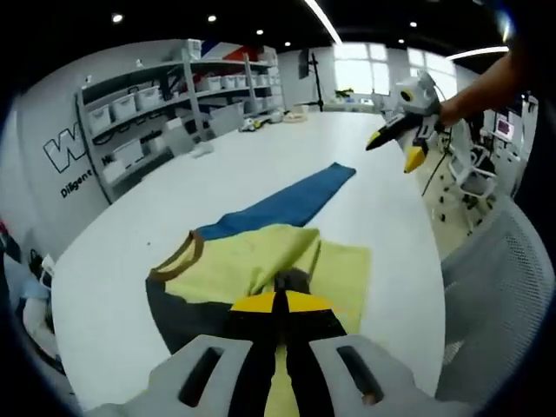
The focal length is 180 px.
more distant: pixel (332, 78) or pixel (401, 309)	pixel (332, 78)
d(pixel (410, 152), pixel (401, 309))	23.6 centimeters
pixel (347, 260) camera range	26.7 centimeters
camera depth of pixel (357, 106)	280.2 centimeters
depth to pixel (308, 129)	105.0 centimeters
pixel (367, 74) depth from viewpoint	394.0 centimeters
viewer distance to pixel (410, 152)	23.5 centimeters
pixel (332, 78) to pixel (357, 106) straight line	251.7 centimeters
